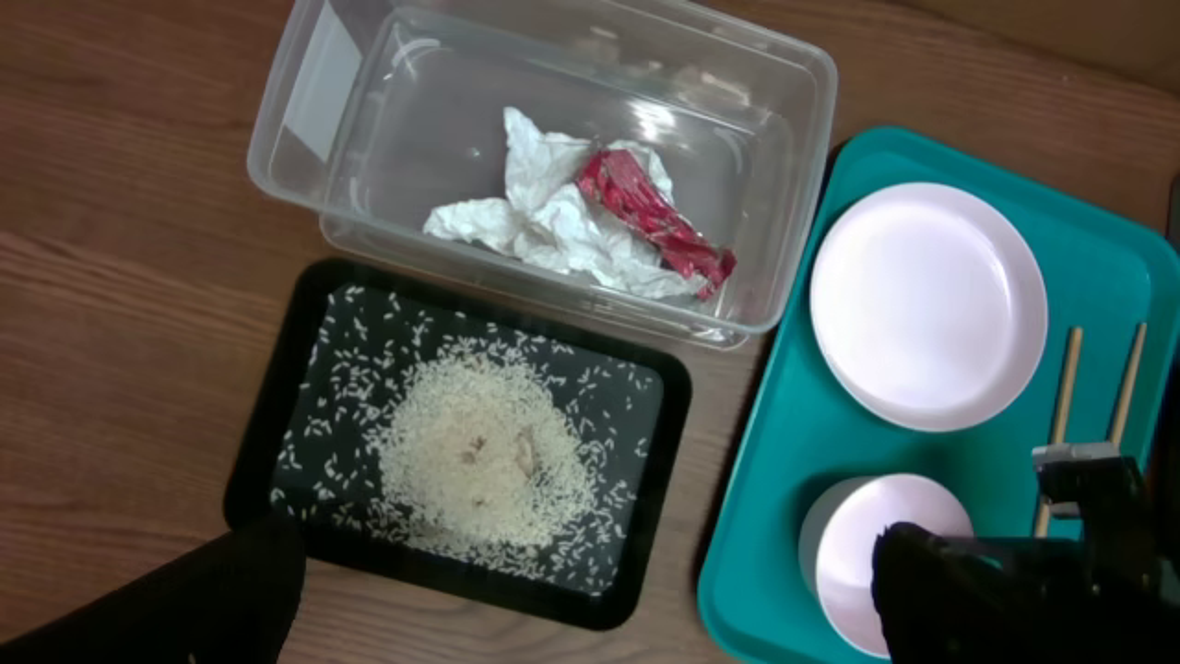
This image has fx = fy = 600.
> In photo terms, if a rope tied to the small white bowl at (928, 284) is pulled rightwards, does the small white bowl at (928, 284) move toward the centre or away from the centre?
away from the centre
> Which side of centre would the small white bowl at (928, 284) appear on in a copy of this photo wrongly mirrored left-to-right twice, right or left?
right
